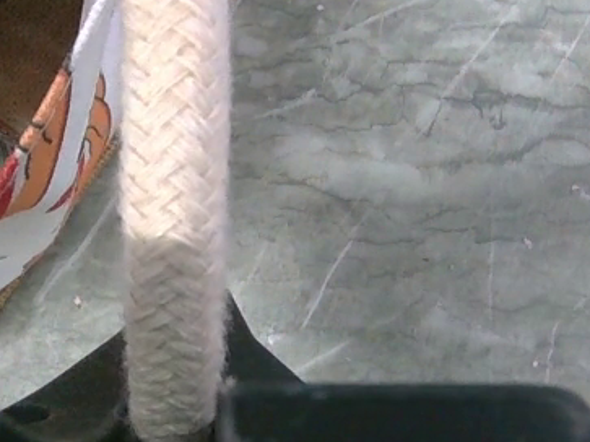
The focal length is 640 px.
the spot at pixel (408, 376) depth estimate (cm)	20.1
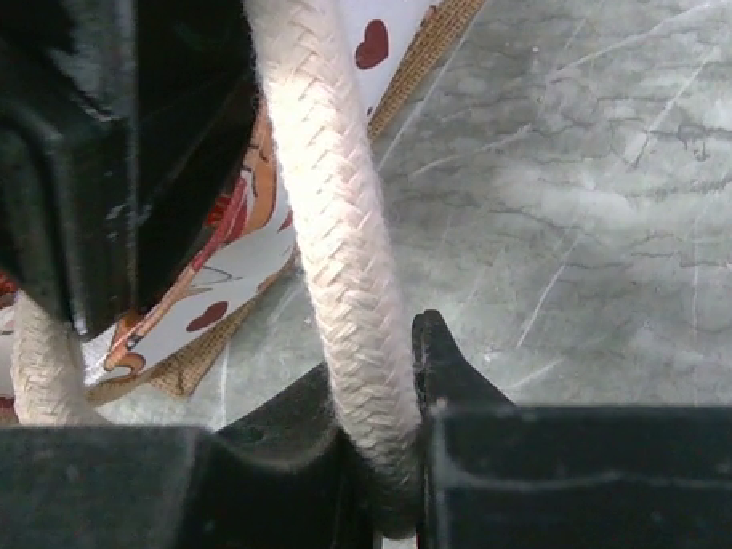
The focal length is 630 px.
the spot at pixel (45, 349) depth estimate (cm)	11.7
